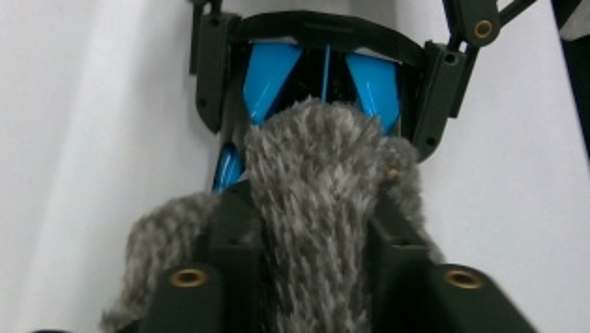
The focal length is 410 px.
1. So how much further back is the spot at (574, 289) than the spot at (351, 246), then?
~7.7 centimeters
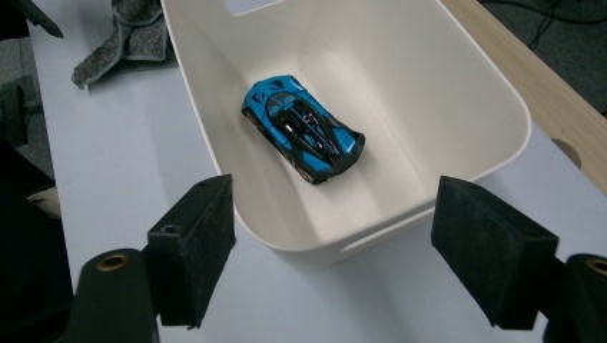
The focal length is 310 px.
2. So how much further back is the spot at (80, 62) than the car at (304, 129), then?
~10.3 centimeters
